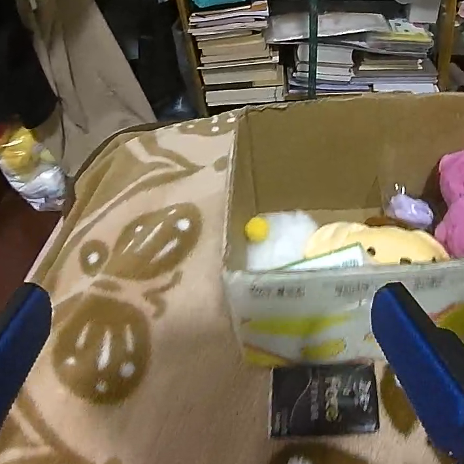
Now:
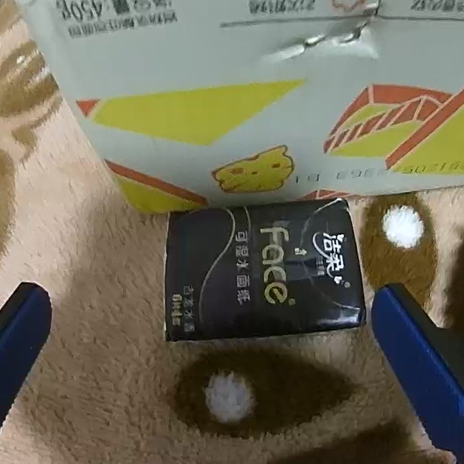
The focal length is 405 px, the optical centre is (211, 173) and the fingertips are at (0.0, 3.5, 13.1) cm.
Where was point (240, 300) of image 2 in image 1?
[312, 418]
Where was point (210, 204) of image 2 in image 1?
[297, 364]
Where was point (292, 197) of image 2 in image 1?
[343, 360]
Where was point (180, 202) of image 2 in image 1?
[279, 362]
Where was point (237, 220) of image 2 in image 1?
[312, 374]
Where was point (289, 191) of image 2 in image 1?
[341, 357]
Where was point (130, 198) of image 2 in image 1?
[247, 357]
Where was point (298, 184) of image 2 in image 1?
[347, 354]
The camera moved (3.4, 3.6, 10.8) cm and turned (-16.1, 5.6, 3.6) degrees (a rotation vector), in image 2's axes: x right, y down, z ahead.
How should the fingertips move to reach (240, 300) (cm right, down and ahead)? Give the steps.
In image 1: (312, 418)
Lens distortion: too large to triangulate
Estimated depth ~ 12.0 cm
Right of the camera = (x - centre x) * depth / focal length = (240 - 211) * 12.0 / 405 = 0.9 cm
Down from the camera = (y - centre y) * depth / focal length = (300 - 173) * 12.0 / 405 = 3.8 cm
From the fingertips = (right, down, depth) - fingertips = (0.9, 3.8, 12.0) - (0.0, 3.5, 13.1) = (0.9, 0.3, -1.1) cm
Is that point where the fingertips would close? yes
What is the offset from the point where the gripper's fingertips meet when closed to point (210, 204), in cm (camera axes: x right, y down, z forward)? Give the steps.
In image 1: (297, 364)
Lens distortion: too large to triangulate
Estimated depth ~ 15.3 cm
Right of the camera = (x - centre x) * depth / focal length = (210 - 211) * 15.3 / 405 = 0.0 cm
Down from the camera = (y - centre y) * depth / focal length = (204 - 173) * 15.3 / 405 = 1.2 cm
From the fingertips = (right, down, depth) - fingertips = (0.0, 1.2, 15.3) - (0.0, 3.5, 13.1) = (0.0, -2.3, 2.2) cm
Is that point where the fingertips would close? no
